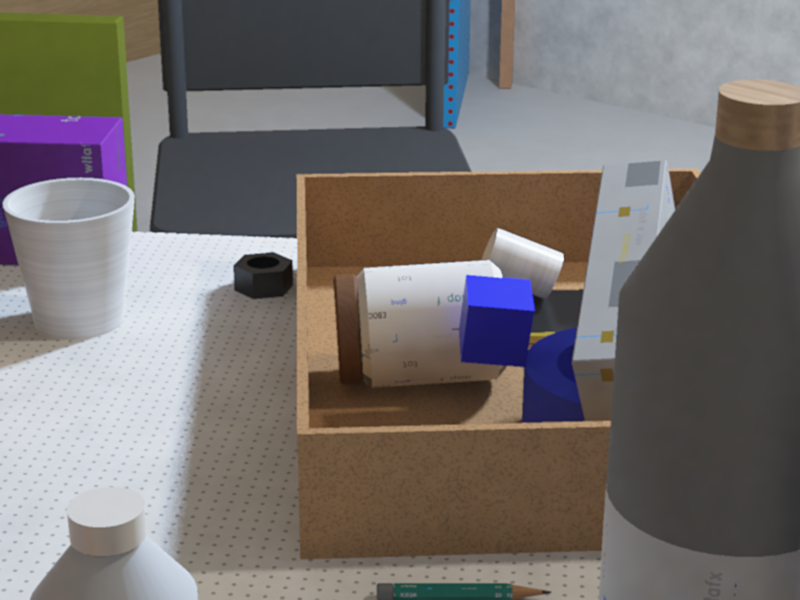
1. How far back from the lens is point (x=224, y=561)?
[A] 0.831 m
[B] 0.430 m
A
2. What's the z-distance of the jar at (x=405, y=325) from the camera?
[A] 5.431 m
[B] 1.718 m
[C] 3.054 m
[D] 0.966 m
D
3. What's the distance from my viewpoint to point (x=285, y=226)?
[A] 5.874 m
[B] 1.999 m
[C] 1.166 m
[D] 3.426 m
B
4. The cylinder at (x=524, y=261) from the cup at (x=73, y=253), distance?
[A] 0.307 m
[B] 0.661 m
A
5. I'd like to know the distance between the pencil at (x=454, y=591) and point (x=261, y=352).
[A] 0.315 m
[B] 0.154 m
A
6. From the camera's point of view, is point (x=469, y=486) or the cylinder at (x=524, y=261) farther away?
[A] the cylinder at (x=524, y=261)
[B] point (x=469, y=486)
A
